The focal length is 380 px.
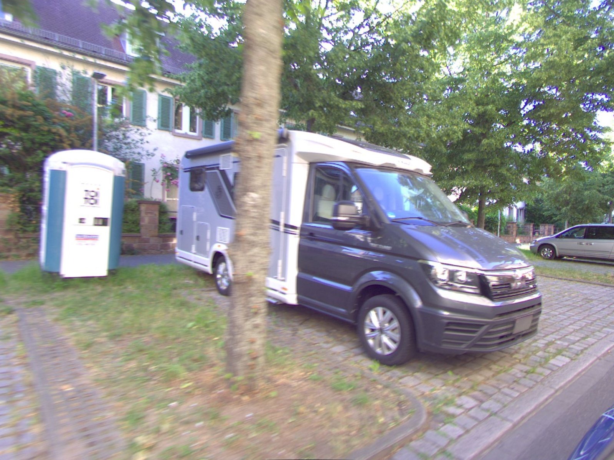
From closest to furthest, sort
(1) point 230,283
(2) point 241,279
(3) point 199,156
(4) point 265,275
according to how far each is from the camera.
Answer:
1. (4) point 265,275
2. (2) point 241,279
3. (1) point 230,283
4. (3) point 199,156

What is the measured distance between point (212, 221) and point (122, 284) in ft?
6.21

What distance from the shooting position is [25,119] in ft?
28.8

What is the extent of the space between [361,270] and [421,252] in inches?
30.8

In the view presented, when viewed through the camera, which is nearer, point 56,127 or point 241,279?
point 241,279

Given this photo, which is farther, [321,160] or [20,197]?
[20,197]

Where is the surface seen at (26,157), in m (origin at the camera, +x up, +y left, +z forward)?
(1.67, 6.72, 9.14)

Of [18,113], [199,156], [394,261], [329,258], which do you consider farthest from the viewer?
[18,113]

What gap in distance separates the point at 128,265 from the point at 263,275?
4232 millimetres

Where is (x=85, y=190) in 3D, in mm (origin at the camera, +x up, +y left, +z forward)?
(666, 3885, 6702)

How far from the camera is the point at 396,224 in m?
3.96

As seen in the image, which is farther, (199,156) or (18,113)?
(18,113)

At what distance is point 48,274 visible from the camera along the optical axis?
638 centimetres

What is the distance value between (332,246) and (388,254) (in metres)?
0.81

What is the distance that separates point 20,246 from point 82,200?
4.15m

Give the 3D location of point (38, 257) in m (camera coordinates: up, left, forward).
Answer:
(-0.47, 4.84, 6.91)

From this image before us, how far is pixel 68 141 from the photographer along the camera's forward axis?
959 centimetres

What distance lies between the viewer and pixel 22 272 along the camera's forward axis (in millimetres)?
6583

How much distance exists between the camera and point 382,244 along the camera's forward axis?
13.0 feet

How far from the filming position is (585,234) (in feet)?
54.3

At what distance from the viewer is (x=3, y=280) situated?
6.41 metres

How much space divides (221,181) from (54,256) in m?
3.08

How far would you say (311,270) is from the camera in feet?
15.8
